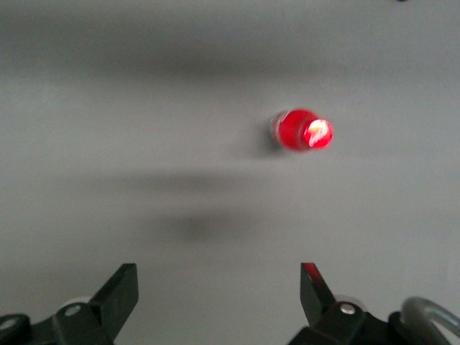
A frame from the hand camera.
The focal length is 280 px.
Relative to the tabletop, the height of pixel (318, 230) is 0.0 cm.
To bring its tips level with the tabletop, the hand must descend 28.4 cm.
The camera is 42.7 cm above the tabletop.
